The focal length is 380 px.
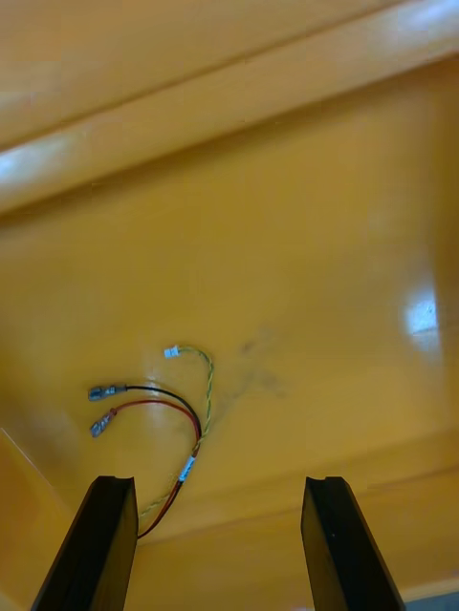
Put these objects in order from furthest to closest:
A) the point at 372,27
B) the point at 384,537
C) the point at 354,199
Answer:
the point at 384,537, the point at 354,199, the point at 372,27

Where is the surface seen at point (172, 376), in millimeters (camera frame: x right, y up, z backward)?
(-28, -41, -219)

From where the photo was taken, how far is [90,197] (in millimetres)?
169

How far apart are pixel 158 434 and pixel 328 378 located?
112mm

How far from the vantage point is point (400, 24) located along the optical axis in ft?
0.30

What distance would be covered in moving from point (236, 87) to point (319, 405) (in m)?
0.19

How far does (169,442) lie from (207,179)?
16.6 cm

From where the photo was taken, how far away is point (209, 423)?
0.24m

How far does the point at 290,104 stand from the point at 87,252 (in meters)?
0.12

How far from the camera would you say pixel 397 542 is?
0.25 meters

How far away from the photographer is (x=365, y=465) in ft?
0.88

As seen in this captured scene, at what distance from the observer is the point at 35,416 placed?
0.23 meters

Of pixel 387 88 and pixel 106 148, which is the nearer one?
pixel 106 148

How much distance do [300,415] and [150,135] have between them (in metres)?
0.19

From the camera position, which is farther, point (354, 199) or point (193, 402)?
point (193, 402)

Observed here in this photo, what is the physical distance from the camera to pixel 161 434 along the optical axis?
0.788ft

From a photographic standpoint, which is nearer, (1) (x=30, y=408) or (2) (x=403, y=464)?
(1) (x=30, y=408)

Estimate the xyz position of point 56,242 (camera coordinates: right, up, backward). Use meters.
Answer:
(-0.078, 0.030, -0.178)

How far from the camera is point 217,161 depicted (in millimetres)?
165

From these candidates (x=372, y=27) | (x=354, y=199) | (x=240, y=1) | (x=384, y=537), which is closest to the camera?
(x=372, y=27)

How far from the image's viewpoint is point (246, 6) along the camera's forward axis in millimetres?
140

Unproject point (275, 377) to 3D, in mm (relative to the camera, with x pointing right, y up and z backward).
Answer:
(32, -43, -224)

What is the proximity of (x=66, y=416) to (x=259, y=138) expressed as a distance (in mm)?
191
